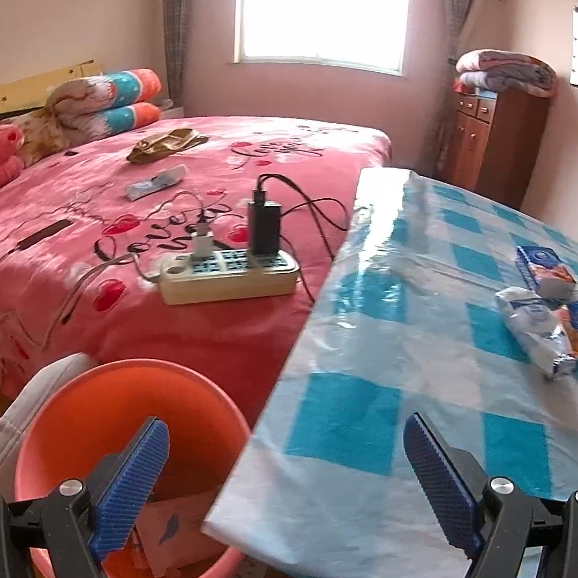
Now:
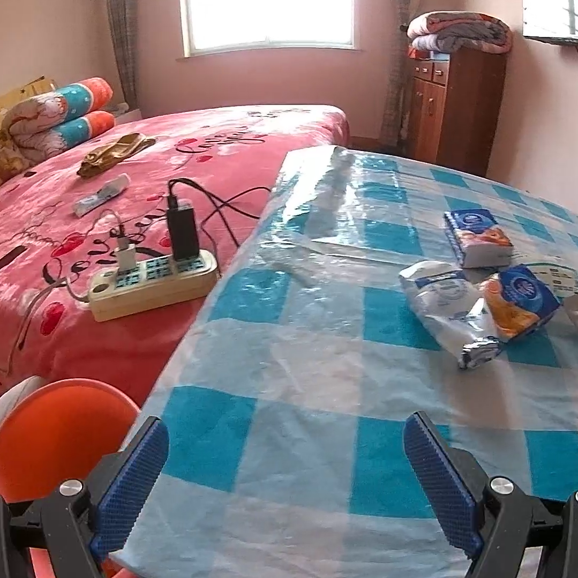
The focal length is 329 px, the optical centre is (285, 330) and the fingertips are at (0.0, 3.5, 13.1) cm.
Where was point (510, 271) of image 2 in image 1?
[574, 304]
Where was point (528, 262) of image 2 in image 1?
out of view
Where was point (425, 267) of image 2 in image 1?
[515, 291]
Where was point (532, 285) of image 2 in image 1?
out of view
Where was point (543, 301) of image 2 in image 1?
out of view
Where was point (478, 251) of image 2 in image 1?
[550, 284]
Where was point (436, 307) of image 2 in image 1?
[529, 326]
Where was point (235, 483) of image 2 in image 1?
[392, 468]
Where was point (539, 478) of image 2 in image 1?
out of view
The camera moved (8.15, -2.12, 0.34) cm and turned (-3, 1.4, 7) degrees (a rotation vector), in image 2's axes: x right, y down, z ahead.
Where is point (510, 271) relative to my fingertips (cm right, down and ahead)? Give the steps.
Match in image 1: (574, 304)
Lens distortion: too large to triangulate
Depth by eye ≈ 22.6 cm
Right of the camera ≈ 18.9 cm
Down from the camera ≈ -5.0 cm
Offset = (right, down, depth) − fingertips = (18.9, -5.0, 22.6) − (0.0, 3.5, 13.1) = (18.9, -8.5, 9.5) cm
Would closing now pinch that exact spot? no
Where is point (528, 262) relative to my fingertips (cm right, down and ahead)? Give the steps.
Match in image 1: out of view, so can't triangulate
Depth by eye ≈ 23.8 cm
Right of the camera ≈ 22.6 cm
Down from the camera ≈ -6.3 cm
Offset = (right, down, depth) − fingertips = (22.6, -6.3, 23.8) − (0.0, 3.5, 13.1) = (22.6, -9.8, 10.7) cm
Would closing now pinch that exact spot? no
